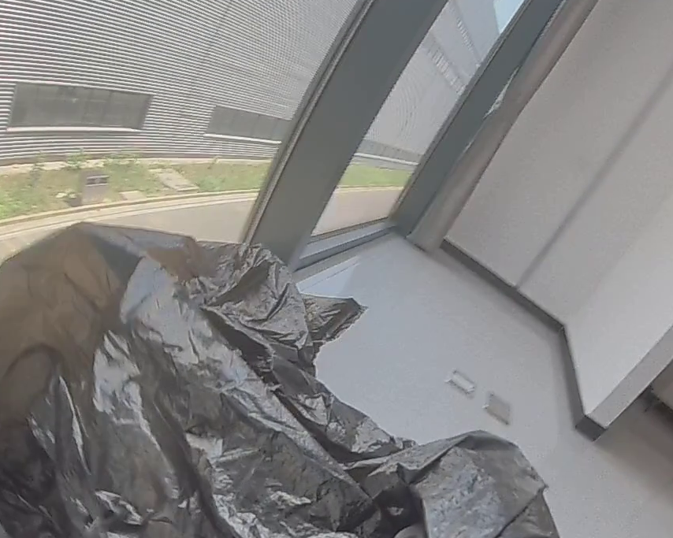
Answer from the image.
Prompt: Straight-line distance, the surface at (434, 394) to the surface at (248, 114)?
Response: around 1.00 metres

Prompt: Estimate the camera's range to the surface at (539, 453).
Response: around 1.24 metres

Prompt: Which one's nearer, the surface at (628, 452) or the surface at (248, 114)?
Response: the surface at (248, 114)

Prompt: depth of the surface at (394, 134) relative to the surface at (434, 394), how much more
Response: around 0.54 metres

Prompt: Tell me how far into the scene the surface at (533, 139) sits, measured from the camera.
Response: around 2.37 metres

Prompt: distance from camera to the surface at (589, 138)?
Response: around 2.23 metres

